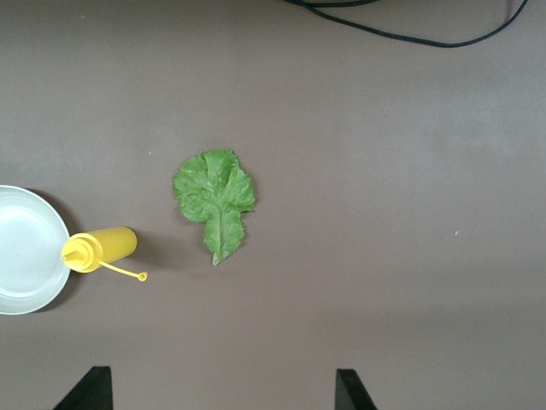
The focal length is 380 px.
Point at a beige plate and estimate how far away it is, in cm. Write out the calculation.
Pixel: (3, 250)
Edge pixels: (3, 185), (6, 314)
Size in pixels = sqrt((6 - 3)^2 + (314 - 185)^2) = 129 px
Real size ≈ 19.9 cm
Distance from the camera = focal length * real size / size in pixels = 380 * 19.9 / 129 = 58.6 cm
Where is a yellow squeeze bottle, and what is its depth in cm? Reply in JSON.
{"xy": [100, 248], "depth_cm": 45.9}
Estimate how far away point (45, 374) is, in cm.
62.1
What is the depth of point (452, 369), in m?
0.61
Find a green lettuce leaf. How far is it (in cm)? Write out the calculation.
Pixel: (215, 198)
Edge pixels: (192, 157), (243, 239)
Size in pixels = sqrt((243 - 192)^2 + (239 - 157)^2) = 97 px
Real size ≈ 14.5 cm
Distance from the camera = focal length * real size / size in pixels = 380 * 14.5 / 97 = 56.8 cm
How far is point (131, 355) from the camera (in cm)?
61.5
